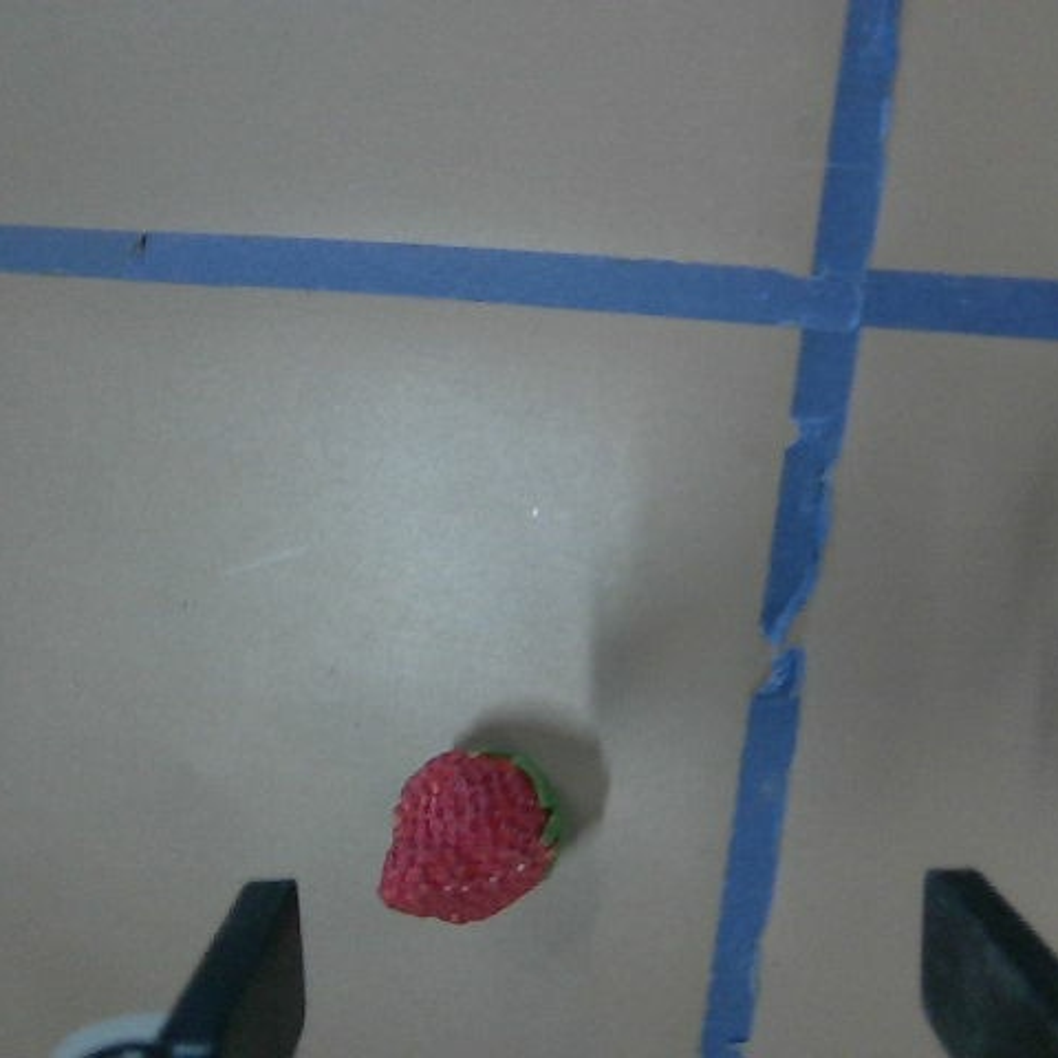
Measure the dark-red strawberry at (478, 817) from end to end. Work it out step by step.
Actual size ≈ 3.1 cm
Edges: (456, 921), (492, 753)
Apparent size = √((492 − 456)² + (921 − 753)²) = 172 px
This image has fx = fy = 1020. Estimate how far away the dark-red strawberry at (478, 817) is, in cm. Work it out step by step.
Depth = focal length × actual size / apparent size = 1020 × 3.1 / 172 = 18.4 cm
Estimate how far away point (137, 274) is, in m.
0.211
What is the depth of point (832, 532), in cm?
18.6
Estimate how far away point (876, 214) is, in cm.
17.5
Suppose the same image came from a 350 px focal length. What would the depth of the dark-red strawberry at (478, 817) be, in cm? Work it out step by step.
Depth = focal length × actual size / apparent size = 350 × 3.1 / 172 = 6.3 cm
